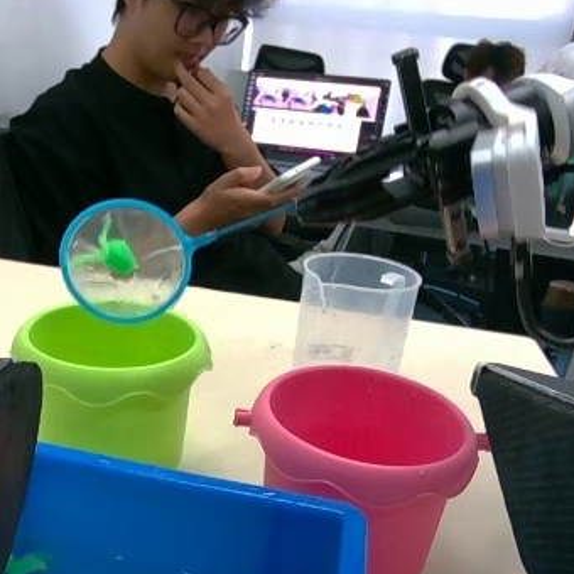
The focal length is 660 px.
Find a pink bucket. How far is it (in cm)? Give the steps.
Pixel: (370, 439)
Edge pixels: (296, 370), (435, 530)
Apparent size = sqrt((435 - 296)^2 + (530 - 370)^2) = 212 px
Real size: about 10.2 cm
Distance = focal length * real size / apparent size = 660 * 10.2 / 212 = 31.8 cm
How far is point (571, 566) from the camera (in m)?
0.07
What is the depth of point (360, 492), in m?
0.27
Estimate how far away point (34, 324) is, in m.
0.35
